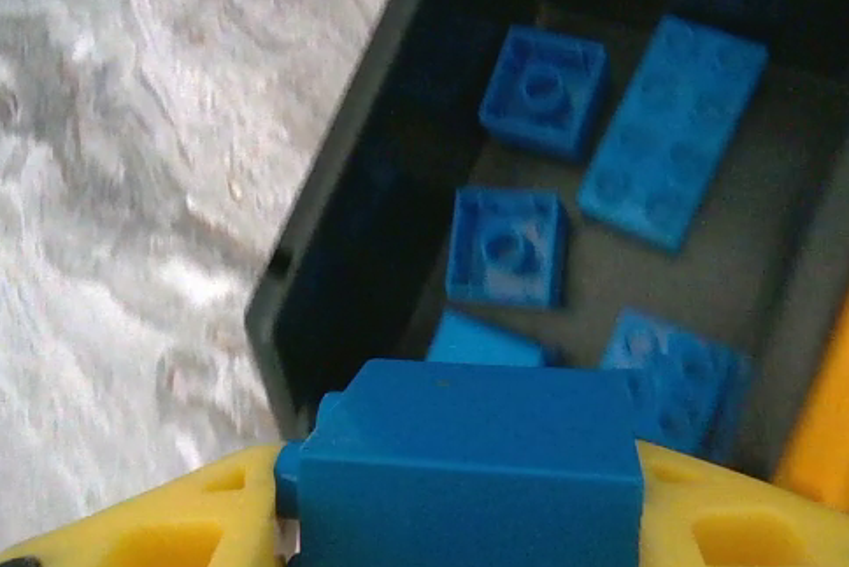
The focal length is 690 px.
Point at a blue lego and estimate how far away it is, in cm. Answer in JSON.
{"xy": [658, 155], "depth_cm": 19.9}
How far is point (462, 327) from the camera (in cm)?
19.7
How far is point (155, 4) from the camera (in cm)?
31.0
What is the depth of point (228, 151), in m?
0.279
